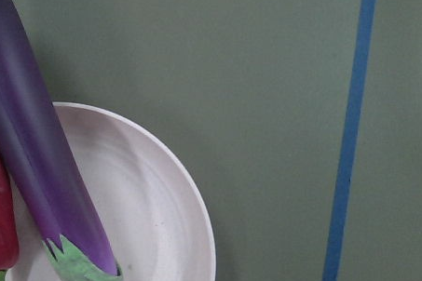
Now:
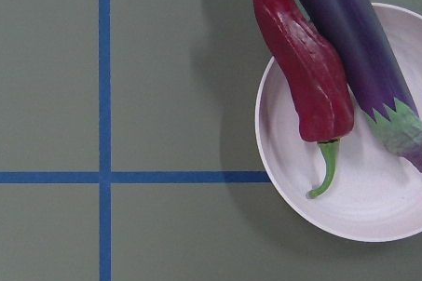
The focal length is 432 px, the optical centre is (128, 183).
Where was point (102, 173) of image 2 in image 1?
out of view
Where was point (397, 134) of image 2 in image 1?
out of view
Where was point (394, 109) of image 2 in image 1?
[61, 250]
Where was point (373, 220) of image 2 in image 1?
out of view
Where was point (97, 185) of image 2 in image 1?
out of view
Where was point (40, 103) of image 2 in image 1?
out of view
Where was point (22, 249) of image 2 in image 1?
out of view
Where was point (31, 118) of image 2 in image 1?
out of view
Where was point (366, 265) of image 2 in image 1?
out of view
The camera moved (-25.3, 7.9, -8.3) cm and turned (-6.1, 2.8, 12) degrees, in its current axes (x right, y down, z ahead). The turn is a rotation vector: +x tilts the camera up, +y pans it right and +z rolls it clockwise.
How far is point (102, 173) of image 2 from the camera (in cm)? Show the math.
Match in image 1: out of view, so can't triangulate
Depth ≈ 37.7 cm
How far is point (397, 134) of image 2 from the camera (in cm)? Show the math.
Match in image 1: out of view, so can't triangulate
Depth ≈ 34.6 cm
